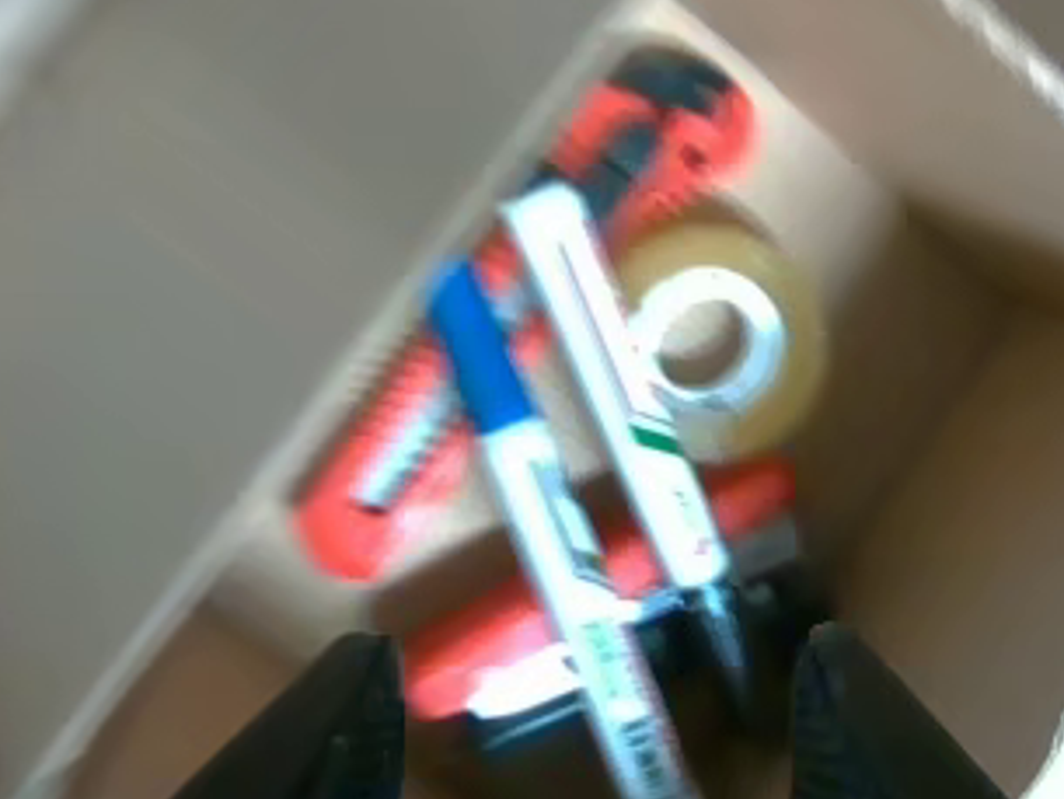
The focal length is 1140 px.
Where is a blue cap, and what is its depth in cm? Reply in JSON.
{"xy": [497, 406], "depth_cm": 24.7}
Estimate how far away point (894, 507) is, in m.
0.284
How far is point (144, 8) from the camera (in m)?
0.232
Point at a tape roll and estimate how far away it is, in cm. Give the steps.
Pixel: (699, 266)
Edges: (686, 225), (780, 439)
Size in pixels = √((780 − 686)² + (439 − 225)²) = 234 px
Actual size ≈ 5.5 cm
Distance from the camera = focal length × actual size ÷ size in pixels = 1140 × 5.5 ÷ 234 = 26.8 cm
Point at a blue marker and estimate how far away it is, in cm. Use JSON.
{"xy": [552, 535], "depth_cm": 24.4}
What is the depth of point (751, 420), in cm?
26.8
